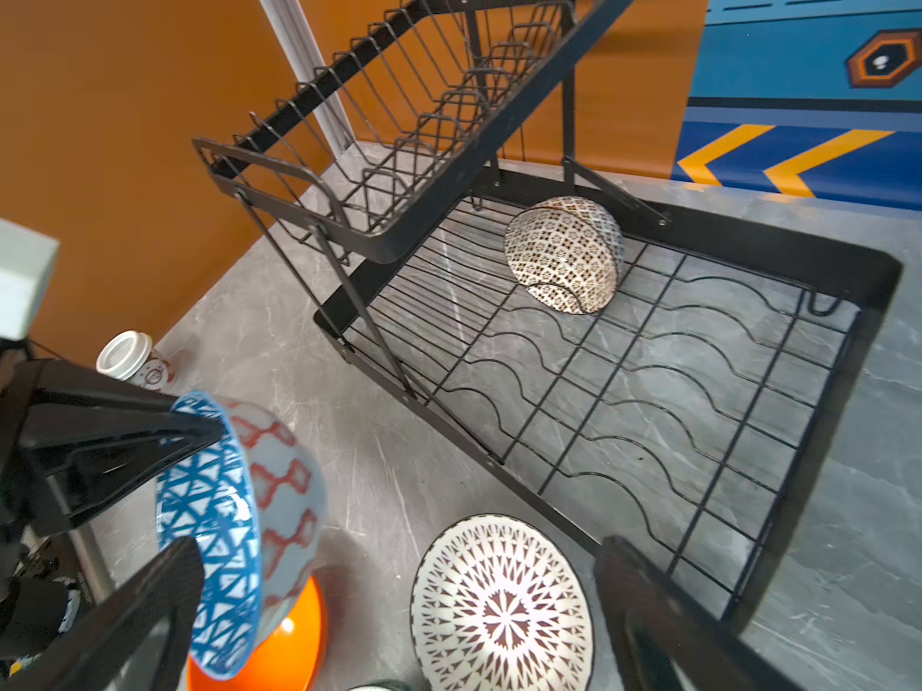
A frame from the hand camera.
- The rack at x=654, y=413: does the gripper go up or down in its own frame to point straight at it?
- Down.
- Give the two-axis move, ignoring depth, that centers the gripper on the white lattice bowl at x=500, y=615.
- Right: 7.2 centimeters, down: 21.3 centimeters.
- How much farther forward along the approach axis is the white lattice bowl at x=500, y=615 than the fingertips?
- 10.4 centimeters.
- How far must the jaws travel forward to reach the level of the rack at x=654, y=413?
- 20.2 centimeters.
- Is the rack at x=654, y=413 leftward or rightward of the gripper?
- Right.
